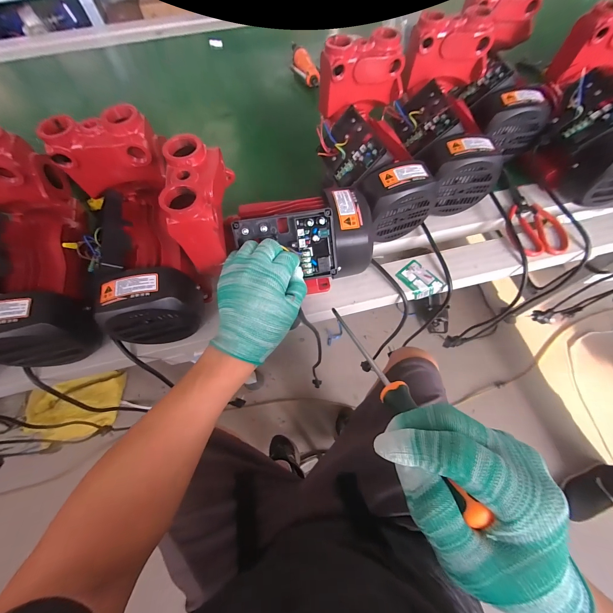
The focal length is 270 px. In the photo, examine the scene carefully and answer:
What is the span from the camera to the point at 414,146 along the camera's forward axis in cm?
43.5

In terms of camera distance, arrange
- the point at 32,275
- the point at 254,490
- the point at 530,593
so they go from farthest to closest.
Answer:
the point at 254,490, the point at 32,275, the point at 530,593

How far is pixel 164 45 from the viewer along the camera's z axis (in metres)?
0.74

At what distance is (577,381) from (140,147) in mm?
1539

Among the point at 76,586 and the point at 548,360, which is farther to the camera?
the point at 548,360

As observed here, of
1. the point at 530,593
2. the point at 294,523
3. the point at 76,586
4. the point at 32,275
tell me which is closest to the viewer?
the point at 530,593

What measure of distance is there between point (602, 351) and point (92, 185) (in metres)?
1.77

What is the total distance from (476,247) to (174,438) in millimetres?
526

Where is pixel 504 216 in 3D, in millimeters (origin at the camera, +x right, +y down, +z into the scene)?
(351, -159, 471)

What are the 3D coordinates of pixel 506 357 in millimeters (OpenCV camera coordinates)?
(826, 210, 1101)

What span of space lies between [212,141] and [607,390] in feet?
5.28

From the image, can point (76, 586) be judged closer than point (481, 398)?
Yes

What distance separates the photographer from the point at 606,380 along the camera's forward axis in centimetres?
104.7

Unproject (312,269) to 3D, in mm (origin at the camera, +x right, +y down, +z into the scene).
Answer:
(9, -49, 356)

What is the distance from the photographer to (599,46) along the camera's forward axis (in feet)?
1.37

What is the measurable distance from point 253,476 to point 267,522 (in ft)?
0.26

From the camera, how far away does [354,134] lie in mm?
429

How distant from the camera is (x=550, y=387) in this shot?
3.428ft

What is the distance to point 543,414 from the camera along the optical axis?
1.05m

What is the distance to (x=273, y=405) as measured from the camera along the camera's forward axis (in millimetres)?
1089

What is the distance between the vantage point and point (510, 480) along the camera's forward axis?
0.14 meters

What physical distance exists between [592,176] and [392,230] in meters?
0.34

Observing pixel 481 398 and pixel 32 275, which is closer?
pixel 32 275
